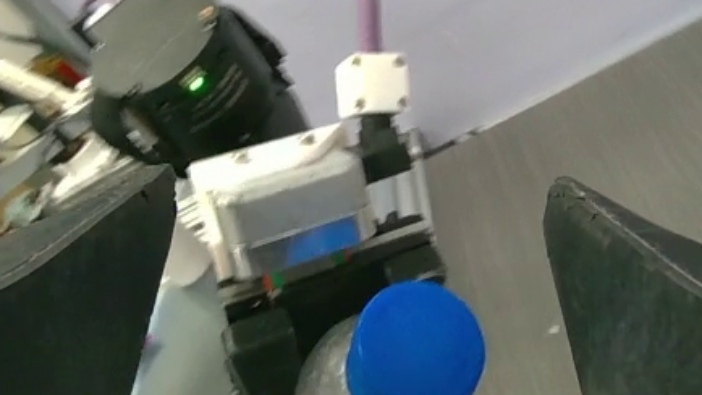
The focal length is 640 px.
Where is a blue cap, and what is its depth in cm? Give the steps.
Position in the image: (418, 340)
Endpoints: (353, 339), (477, 381)
Apparent size = sqrt((477 - 353)^2 + (381 - 339)^2) = 131 px
Actual size ≈ 2.8 cm
Depth = focal length * actual size / apparent size = 640 * 2.8 / 131 = 13.7 cm
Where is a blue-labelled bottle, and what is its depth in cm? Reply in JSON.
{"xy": [389, 381], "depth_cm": 13.2}
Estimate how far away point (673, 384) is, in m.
0.085
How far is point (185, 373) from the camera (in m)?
0.763
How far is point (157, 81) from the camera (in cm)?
22.5
